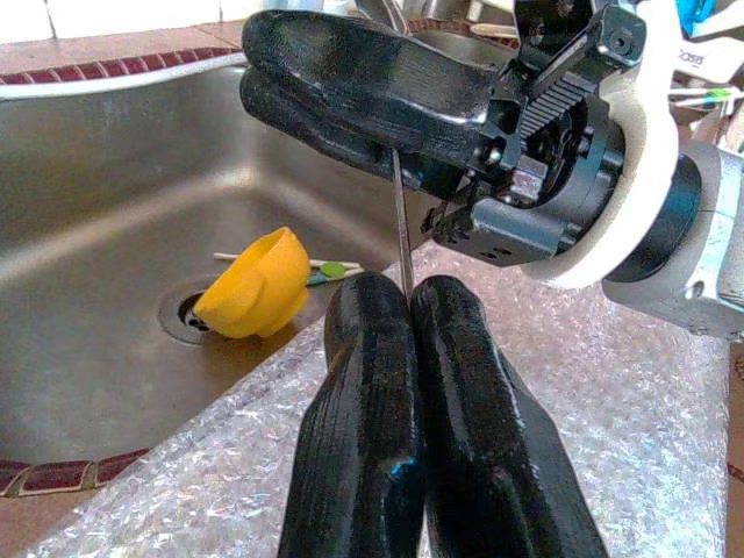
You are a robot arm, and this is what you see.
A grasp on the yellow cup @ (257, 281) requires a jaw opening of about 10.1 centimeters.
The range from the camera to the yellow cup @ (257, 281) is 37.6 centimeters.
